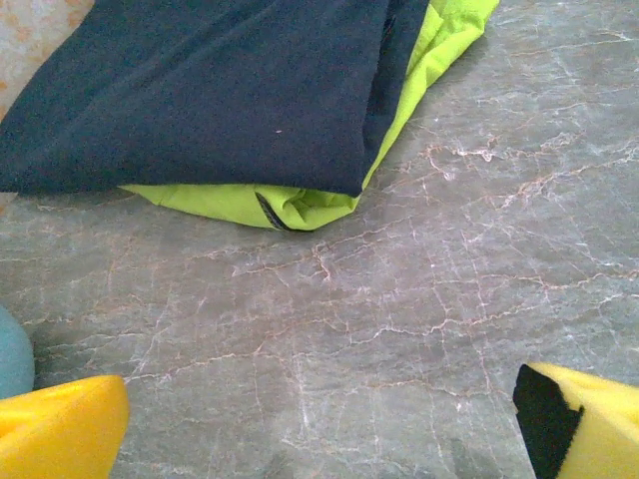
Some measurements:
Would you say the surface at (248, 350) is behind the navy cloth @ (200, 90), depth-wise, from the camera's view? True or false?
False.
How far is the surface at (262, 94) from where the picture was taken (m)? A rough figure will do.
0.19 metres.
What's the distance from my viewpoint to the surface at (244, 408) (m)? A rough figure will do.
0.16 metres.
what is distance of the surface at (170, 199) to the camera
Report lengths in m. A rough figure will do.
0.22 metres.
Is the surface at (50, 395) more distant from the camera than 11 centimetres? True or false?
False.
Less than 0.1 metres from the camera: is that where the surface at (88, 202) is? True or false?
False.
